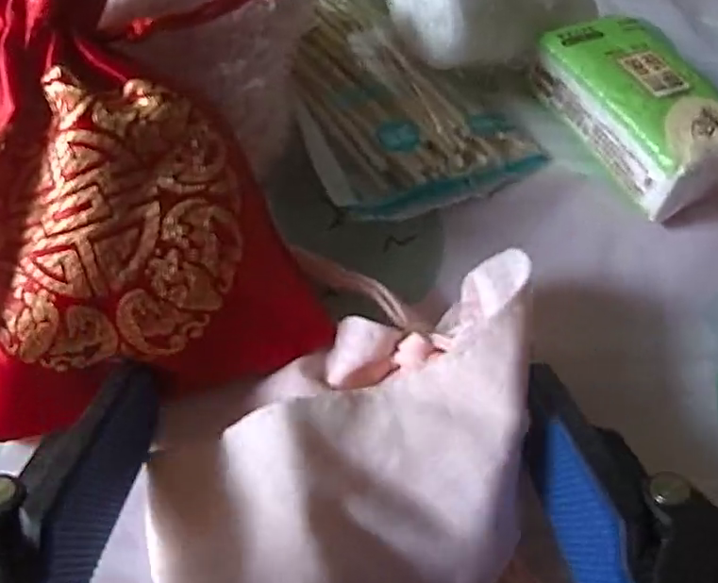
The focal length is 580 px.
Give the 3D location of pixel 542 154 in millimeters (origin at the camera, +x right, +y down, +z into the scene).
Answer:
(58, -42, 170)

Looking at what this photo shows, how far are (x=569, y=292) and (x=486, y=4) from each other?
0.087 m

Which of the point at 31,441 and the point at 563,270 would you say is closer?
the point at 31,441

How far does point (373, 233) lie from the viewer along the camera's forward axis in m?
0.150

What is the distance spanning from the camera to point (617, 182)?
166 millimetres

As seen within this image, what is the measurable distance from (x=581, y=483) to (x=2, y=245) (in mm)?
116

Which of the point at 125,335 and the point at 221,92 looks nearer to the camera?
the point at 125,335

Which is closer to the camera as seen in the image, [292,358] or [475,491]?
[475,491]

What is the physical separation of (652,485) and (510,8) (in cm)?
14.3

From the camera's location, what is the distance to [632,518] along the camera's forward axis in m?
0.070

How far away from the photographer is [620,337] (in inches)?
5.39

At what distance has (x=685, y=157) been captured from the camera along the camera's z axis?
0.138 meters

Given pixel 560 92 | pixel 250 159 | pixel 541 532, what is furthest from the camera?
pixel 560 92

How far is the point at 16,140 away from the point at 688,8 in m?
0.296

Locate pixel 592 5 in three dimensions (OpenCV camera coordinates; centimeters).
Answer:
(8.8, -10.2, 18.0)

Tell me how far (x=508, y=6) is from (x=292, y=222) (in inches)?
3.71

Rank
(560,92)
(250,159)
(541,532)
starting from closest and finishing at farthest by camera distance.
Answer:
(541,532), (250,159), (560,92)

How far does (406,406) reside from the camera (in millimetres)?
98

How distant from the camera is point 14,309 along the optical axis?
0.101 m

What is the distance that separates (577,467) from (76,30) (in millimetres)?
134

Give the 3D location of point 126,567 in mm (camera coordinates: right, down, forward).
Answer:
(-46, 58, 103)

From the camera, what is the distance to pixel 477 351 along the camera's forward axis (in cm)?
10.1

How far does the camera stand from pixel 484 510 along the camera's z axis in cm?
9.1
